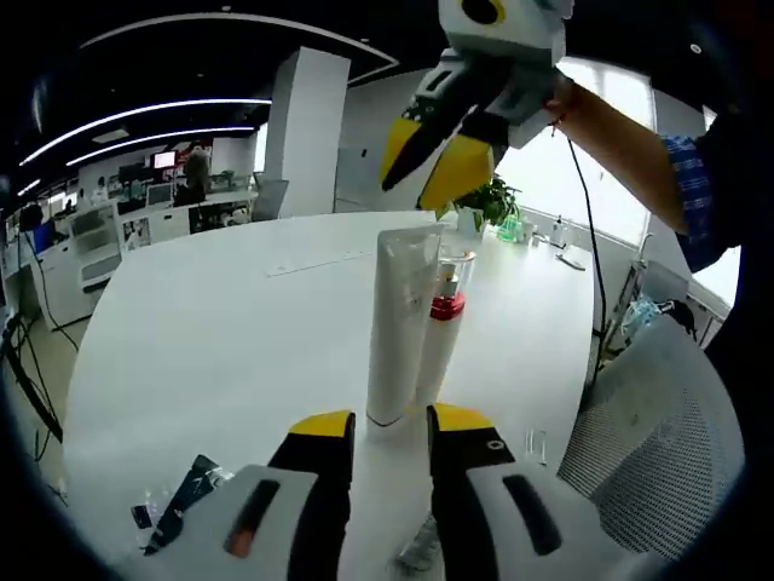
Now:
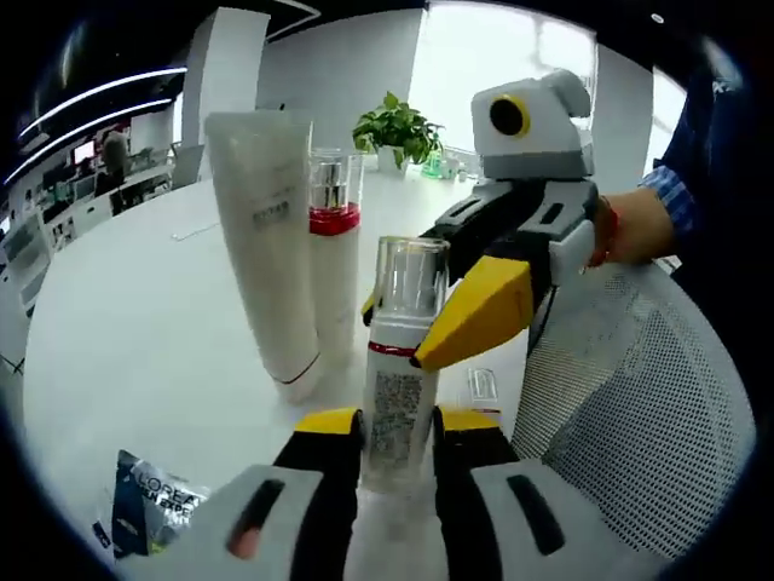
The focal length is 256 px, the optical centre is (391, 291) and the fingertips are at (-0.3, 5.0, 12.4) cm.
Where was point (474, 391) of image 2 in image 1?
[528, 447]
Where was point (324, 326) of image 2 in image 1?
[423, 386]
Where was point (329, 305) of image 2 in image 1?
[432, 371]
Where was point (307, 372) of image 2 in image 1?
[399, 420]
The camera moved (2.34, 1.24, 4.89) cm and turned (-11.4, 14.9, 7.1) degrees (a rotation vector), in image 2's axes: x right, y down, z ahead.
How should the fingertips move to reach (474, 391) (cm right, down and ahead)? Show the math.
Match in image 1: (528, 447)
Lens distortion: too large to triangulate
Depth by eye ≈ 20.3 cm
Right of the camera ≈ 7.3 cm
Down from the camera ≈ 8.8 cm
From the fingertips = (right, down, depth) - fingertips = (7.3, 8.8, 20.3) - (-0.3, 5.0, 12.4) = (7.6, 3.8, 7.9) cm
If I closed now, would that point be between the fingertips? no
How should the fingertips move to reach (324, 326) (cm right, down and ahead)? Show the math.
Match in image 1: (423, 386)
Lens distortion: too large to triangulate
Depth by eye ≈ 17.9 cm
Right of the camera = (x - centre x) * depth / focal length = (324 - 391) * 17.9 / 256 = -4.7 cm
Down from the camera = (y - centre y) * depth / focal length = (326 - 291) * 17.9 / 256 = 2.4 cm
From the fingertips = (right, down, depth) - fingertips = (-4.7, 2.4, 17.9) - (-0.3, 5.0, 12.4) = (-4.4, -2.6, 5.5) cm
If I closed now, would that point be between the fingertips? no
